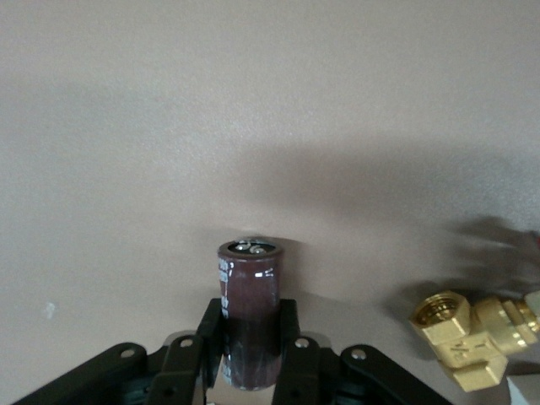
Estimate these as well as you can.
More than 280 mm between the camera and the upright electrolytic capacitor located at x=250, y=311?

No.

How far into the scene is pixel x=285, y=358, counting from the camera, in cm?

10.9 cm.

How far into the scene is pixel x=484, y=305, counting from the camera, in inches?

5.3 in.

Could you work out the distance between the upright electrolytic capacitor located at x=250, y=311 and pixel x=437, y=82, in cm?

13.0 cm.

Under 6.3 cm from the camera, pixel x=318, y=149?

No.

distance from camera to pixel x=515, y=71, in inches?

5.5 in.

